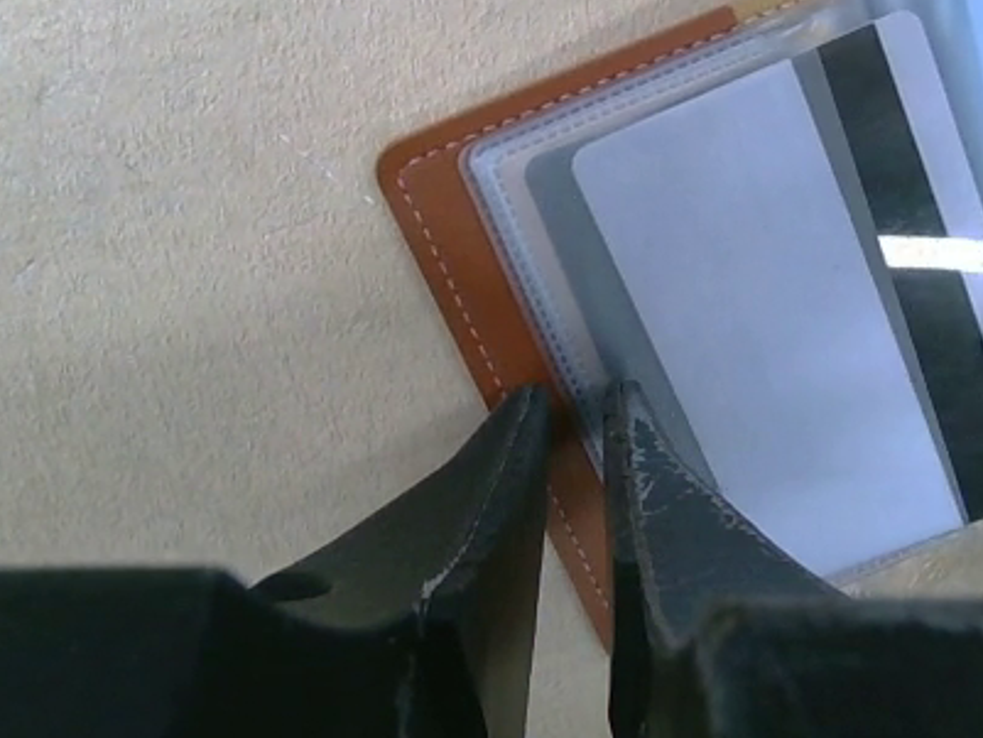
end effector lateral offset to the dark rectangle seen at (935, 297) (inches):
right: 2.2
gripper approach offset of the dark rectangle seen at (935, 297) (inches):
0.5
